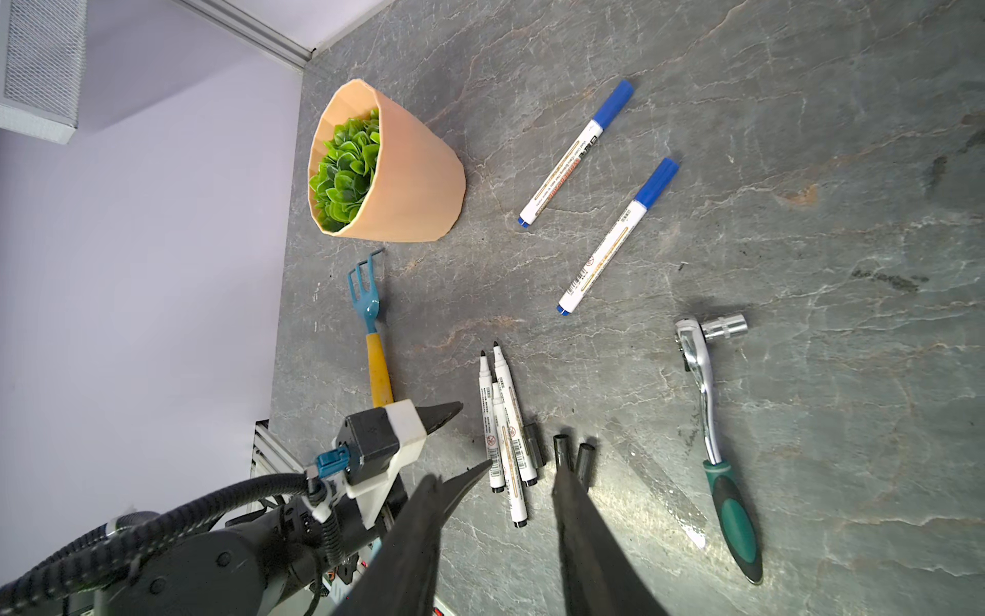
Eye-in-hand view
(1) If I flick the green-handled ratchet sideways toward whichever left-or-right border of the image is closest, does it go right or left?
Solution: Right
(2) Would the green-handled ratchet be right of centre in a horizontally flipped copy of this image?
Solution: No
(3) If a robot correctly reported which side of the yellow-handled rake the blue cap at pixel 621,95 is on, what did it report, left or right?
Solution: Right
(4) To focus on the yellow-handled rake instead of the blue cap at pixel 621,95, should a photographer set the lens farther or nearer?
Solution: Farther
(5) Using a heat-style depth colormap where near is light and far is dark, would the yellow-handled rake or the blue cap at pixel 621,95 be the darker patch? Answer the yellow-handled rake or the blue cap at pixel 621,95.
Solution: The yellow-handled rake
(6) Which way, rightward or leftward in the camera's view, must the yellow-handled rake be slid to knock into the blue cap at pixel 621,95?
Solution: Rightward
